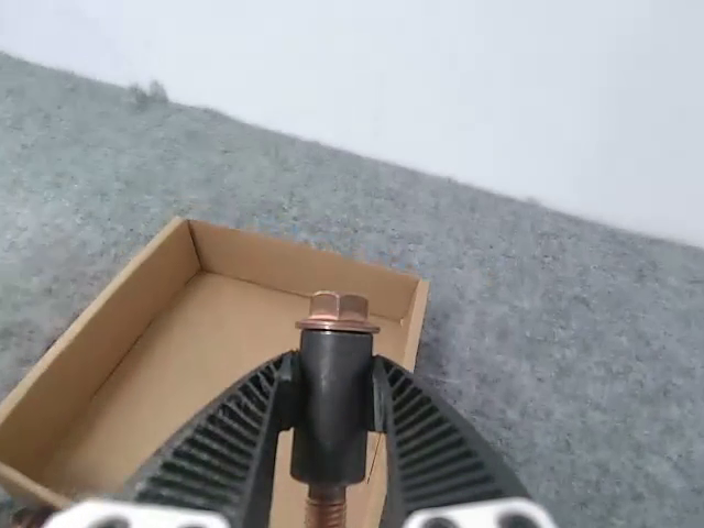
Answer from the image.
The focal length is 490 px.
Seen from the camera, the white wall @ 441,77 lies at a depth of three hundred seventy-two millimetres.
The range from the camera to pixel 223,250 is three hundred one millimetres.
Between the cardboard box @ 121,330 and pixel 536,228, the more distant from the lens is pixel 536,228.
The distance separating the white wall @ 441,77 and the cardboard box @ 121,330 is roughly two hundred seventy-eight millimetres.
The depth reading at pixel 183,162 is four hundred three millimetres.
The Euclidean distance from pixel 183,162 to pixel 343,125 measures one hundred thirty-six millimetres.
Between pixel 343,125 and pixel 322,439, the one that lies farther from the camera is pixel 343,125.
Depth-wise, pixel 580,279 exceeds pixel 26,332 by sixty-nine millimetres.
